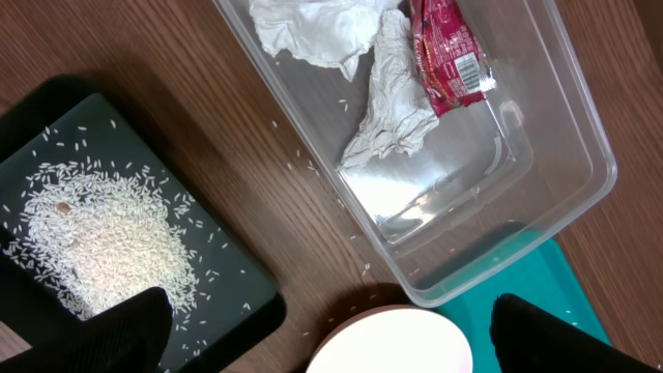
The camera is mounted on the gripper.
Measured only along the gripper's pointing direction, how far away from the fingertips is the red wrapper? Round it. Tell me briefly.
23cm ahead.
Shift the hand to face the red wrapper: how much over and up or down? Round it. Answer in a sentence.
Slide 10cm to the right and 5cm up.
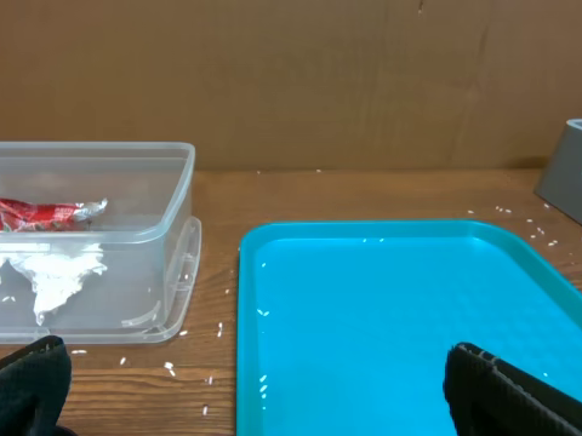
Measured only along the gripper's pointing direction, how far away from the fingertips is the red wrapper? Round it. Tell me briefly.
30cm ahead.
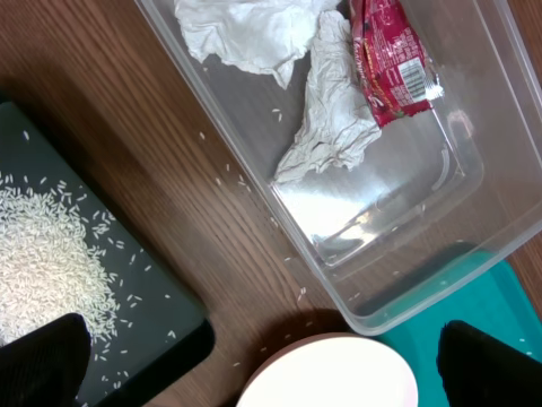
Measured only along the gripper's pointing direction, how far away from the fingertips is the teal tray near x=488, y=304? Round it. Tell me briefly.
23cm ahead.
